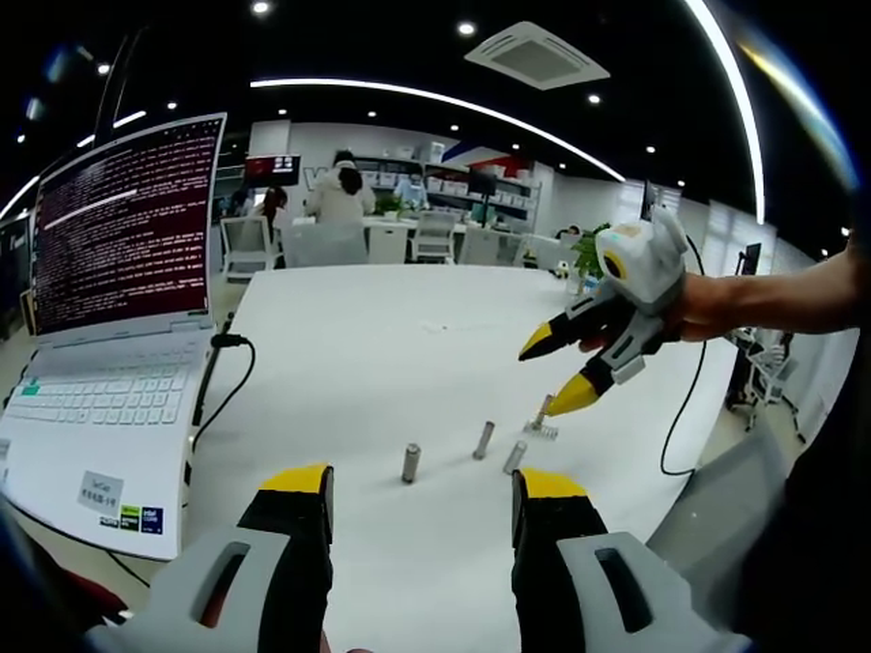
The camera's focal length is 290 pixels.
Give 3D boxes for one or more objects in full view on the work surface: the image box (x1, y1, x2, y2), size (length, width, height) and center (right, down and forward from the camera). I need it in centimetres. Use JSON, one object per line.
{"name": "silver metal cylinder", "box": [401, 443, 422, 483], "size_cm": [1.6, 0.8, 5.5], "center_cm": [-2.6, 15.0, 28.0]}

